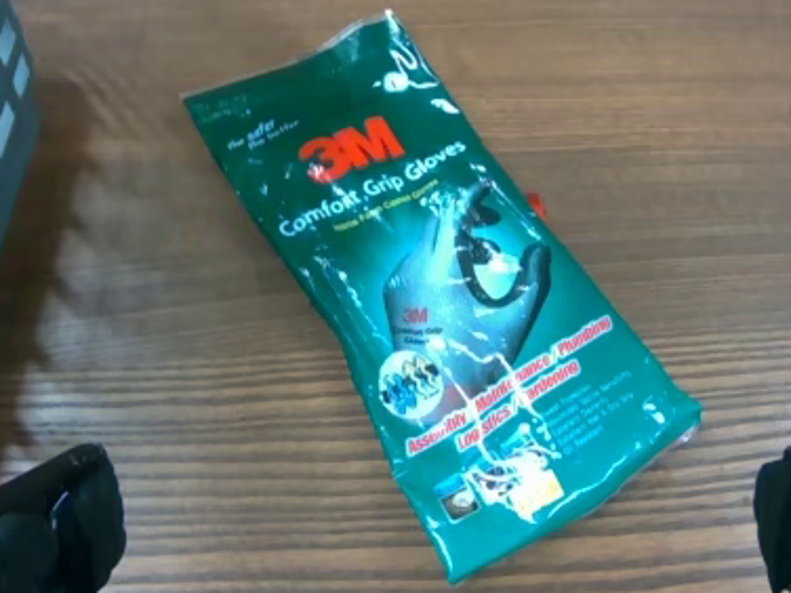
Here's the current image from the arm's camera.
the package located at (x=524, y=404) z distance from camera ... 31.4 centimeters
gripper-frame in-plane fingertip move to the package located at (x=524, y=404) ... right by 3.5 centimeters; down by 13.4 centimeters
